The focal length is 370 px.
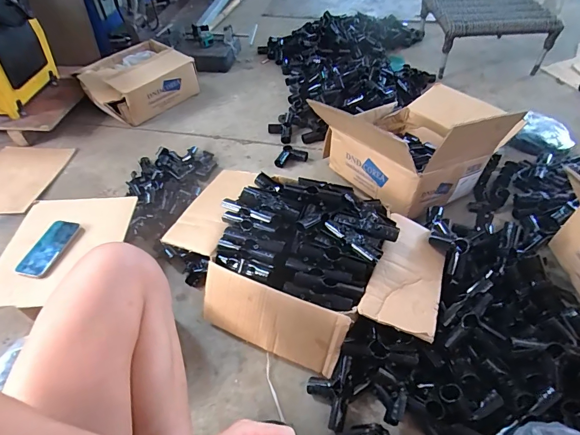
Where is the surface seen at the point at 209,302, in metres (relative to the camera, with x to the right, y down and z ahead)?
(-0.168, 0.178, 0.761)

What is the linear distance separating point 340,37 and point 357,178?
2.864 ft

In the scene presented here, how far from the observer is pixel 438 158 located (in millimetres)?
816

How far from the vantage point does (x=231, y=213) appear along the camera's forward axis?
2.568 feet

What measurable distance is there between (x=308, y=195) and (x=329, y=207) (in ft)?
0.180

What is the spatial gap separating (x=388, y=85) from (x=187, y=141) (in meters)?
0.735

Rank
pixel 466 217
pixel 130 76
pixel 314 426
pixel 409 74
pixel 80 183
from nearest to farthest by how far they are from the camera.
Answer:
1. pixel 314 426
2. pixel 466 217
3. pixel 80 183
4. pixel 130 76
5. pixel 409 74

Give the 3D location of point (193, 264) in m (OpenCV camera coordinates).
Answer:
(-0.234, 0.115, 0.890)

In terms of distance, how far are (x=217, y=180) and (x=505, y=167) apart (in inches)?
31.12

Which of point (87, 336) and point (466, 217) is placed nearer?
point (87, 336)

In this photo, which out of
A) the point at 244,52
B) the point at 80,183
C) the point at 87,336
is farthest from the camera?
the point at 244,52

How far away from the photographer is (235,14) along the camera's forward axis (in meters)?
2.000

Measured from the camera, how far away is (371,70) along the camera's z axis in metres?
1.222

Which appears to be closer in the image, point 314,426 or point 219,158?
point 314,426

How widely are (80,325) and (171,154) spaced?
0.767 metres

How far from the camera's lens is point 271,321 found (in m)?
0.716

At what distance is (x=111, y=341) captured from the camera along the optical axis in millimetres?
455

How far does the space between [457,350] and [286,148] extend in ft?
2.508

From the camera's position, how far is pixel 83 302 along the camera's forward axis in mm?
445

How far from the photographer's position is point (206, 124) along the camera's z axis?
1.322 metres

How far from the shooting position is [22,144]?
1.268m

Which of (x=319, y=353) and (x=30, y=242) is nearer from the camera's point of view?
(x=319, y=353)

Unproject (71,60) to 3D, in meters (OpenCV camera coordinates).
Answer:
(-1.045, -0.750, 1.745)
